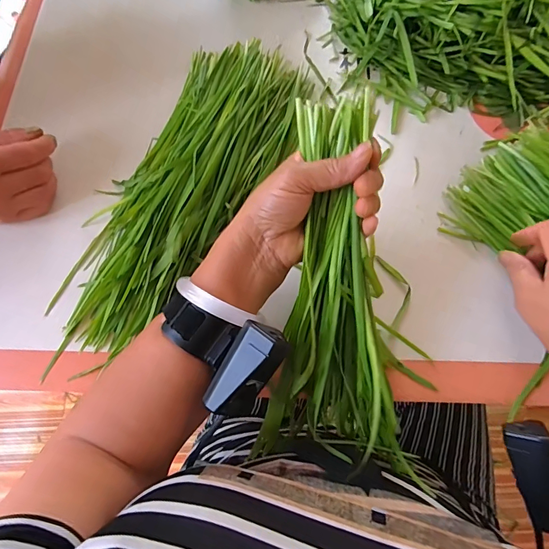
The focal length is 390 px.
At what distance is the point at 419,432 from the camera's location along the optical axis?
1.681 ft

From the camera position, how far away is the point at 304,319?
0.30m

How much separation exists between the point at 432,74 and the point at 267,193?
0.942ft

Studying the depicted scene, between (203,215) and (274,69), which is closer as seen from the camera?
(203,215)

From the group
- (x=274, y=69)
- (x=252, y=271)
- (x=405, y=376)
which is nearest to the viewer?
(x=252, y=271)

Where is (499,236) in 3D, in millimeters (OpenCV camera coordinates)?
(209, -35, 359)

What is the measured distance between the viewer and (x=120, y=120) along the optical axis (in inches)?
17.69

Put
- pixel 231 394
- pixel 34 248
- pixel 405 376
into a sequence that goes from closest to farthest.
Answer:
pixel 231 394
pixel 405 376
pixel 34 248

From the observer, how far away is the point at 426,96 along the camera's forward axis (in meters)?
0.43

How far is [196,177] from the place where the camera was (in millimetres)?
358

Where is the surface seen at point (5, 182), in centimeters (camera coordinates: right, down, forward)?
(-24.2, -8.3, 34.8)

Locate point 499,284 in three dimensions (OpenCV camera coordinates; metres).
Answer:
(0.203, 0.009, 0.350)

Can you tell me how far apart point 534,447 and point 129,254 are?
1.151 ft

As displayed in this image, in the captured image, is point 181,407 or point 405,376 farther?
point 405,376

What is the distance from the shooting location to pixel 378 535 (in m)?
0.20

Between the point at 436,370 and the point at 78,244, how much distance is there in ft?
1.14

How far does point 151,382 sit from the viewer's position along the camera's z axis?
0.28m

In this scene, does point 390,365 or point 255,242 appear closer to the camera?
point 255,242

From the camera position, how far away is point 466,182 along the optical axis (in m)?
0.39

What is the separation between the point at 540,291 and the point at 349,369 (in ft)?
0.51

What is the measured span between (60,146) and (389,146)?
33.8cm

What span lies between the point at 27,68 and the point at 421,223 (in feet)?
1.58

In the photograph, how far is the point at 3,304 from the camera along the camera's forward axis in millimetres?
354
